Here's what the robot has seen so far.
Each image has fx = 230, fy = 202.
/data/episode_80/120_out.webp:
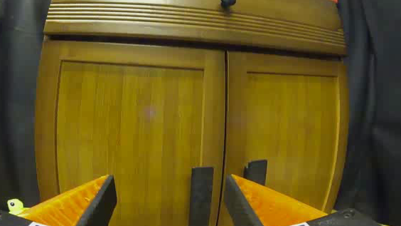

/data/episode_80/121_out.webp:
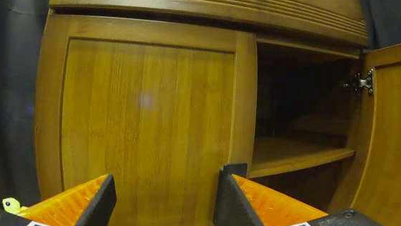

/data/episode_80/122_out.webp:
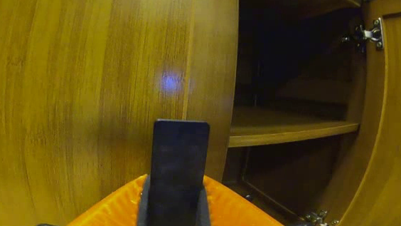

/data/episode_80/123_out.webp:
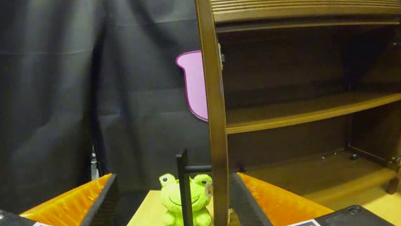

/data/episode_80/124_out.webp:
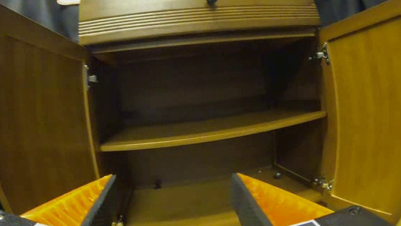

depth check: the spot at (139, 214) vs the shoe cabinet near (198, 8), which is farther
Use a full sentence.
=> Of the pair the spot at (139, 214) and the shoe cabinet near (198, 8), the one farther out is the spot at (139, 214).
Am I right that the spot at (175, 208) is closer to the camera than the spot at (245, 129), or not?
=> nope
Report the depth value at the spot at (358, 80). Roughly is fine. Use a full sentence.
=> Measured from the camera, the spot at (358, 80) is 382 millimetres away.
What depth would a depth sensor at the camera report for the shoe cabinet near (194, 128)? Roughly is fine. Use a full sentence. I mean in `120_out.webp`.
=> By my estimate, the shoe cabinet near (194, 128) is 312 millimetres from the camera.
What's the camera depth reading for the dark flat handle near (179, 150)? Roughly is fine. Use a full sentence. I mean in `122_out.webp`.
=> Seen from the camera, the dark flat handle near (179, 150) lies at a depth of 131 millimetres.
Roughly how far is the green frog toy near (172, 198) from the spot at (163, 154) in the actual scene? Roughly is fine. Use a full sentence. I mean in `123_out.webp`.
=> The vector from the green frog toy near (172, 198) to the spot at (163, 154) has a length of 333 millimetres.
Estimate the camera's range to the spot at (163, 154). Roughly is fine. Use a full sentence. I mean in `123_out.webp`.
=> The distance from the camera to the spot at (163, 154) is 855 millimetres.
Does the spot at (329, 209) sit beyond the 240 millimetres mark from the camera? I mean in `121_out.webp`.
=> yep
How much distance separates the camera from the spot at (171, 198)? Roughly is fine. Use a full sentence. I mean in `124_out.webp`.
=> The distance from the camera to the spot at (171, 198) comes out to 744 millimetres.
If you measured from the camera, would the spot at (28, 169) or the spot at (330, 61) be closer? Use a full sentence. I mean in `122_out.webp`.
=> Looking at the spot at (28, 169) and the spot at (330, 61), what sits nearer the lens is the spot at (28, 169).
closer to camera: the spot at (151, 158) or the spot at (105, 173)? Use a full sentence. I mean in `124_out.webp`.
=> Weighing the spot at (151, 158) against the spot at (105, 173) for camera distance, the nearer is the spot at (105, 173).
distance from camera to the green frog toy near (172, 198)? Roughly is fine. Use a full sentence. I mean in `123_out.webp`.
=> The distance between the lens and the green frog toy near (172, 198) is 538 millimetres.
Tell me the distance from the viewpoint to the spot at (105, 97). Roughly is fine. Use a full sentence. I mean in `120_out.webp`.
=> The spot at (105, 97) lies at roughly 277 millimetres from the camera.
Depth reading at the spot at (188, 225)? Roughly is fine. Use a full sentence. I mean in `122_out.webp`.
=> Measured from the camera, the spot at (188, 225) is 135 millimetres away.
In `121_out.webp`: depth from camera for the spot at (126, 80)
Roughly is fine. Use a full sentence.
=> The spot at (126, 80) is at a depth of 234 millimetres.
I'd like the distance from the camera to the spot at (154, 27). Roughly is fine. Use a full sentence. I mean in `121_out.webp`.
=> Along the camera's viewing axis, the spot at (154, 27) is 237 millimetres out.
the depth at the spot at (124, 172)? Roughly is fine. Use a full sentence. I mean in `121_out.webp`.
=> The distance from the camera to the spot at (124, 172) comes out to 241 millimetres.
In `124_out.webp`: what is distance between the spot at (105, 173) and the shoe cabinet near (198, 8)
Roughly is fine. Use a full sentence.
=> Going straight from the spot at (105, 173) to the shoe cabinet near (198, 8) covers 458 millimetres.
